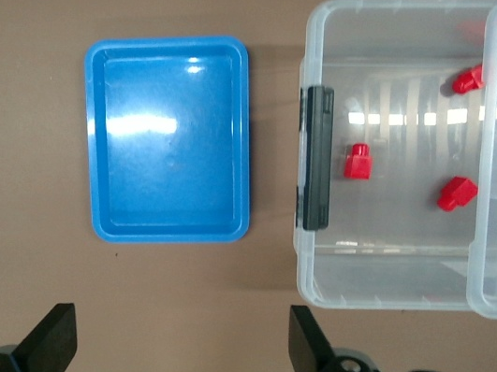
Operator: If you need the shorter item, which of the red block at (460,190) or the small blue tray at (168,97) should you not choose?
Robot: The small blue tray
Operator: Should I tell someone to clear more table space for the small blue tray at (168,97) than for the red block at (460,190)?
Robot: Yes
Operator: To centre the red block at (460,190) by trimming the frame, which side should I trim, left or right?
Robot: Left
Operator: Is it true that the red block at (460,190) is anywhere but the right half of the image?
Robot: No
